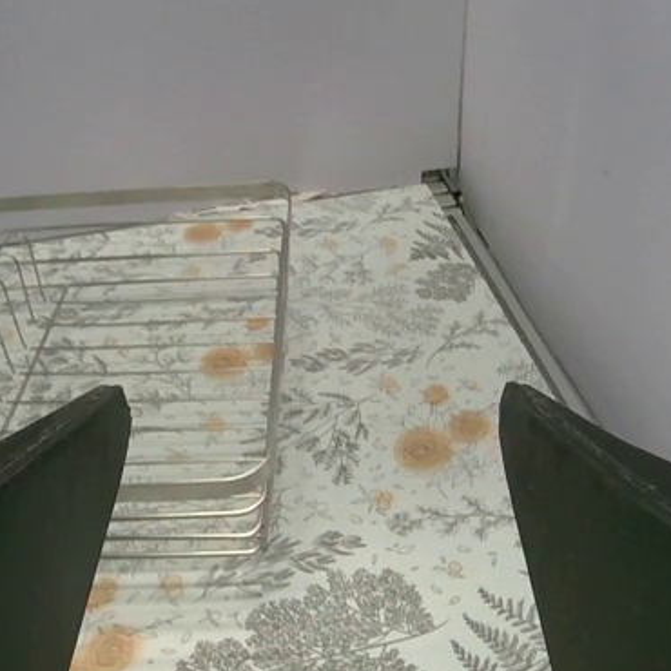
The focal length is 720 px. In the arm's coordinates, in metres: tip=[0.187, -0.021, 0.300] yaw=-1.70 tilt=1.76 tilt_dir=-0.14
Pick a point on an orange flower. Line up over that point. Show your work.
Orange flower: at (423, 447)
Going straight down, the gripper lands: below the picture
Gap right in the picture ≈ 0.056 m
Gap up in the picture ≈ 0.230 m
Picture right, in the arm's axes = (cos(yaw), sin(yaw)) = (cos(-1.70), sin(-1.70)) = (-0.129, -0.992)
Picture up, in the arm's axes = (-sin(yaw), cos(yaw)) = (0.992, -0.129)
Move = gap right · picture right + gap up · picture up = 0.056 · (-0.129, -0.992) + 0.230 · (0.992, -0.129) = (0.221, -0.085) m
Target = tip + move = (0.187, -0.021) + (0.221, -0.085) = (0.408, -0.106) m
Length of the move = √(0.221² + (-0.085)²) = 0.237 m
Lined up to begin with (within 0.02 m)? 0.237 ≥ 0.02, so no
